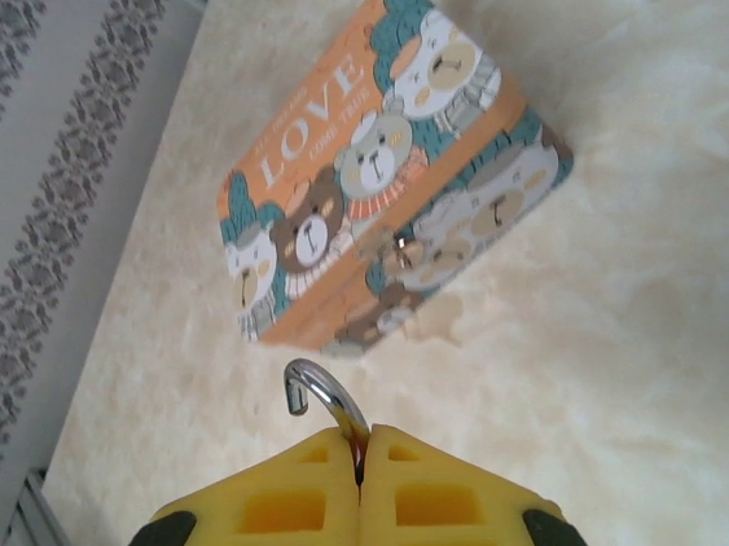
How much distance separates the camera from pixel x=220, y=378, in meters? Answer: Approx. 0.398m
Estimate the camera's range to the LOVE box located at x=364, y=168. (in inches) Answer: Approx. 9.1in
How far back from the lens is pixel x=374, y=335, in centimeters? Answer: Approx. 28.6cm
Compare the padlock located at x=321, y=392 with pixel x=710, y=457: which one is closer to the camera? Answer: The padlock located at x=321, y=392
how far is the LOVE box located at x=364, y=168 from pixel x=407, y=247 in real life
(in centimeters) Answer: Approx. 4.1cm
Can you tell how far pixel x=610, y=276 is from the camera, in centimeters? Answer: Approx. 21.4cm
